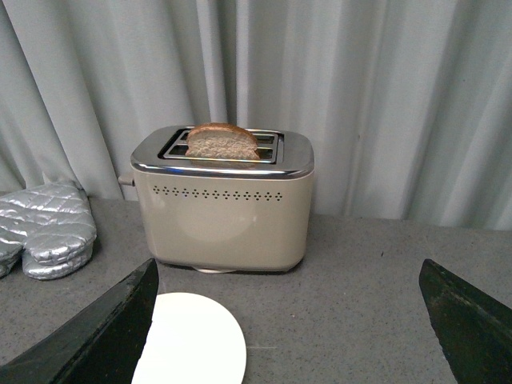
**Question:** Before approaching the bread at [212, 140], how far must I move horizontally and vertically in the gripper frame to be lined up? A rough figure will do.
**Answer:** 7 centimetres left and 7 centimetres down

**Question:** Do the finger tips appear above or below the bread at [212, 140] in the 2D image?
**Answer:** below

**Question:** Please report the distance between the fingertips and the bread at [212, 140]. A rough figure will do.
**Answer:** 33 centimetres

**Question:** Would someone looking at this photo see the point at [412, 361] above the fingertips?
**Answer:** no

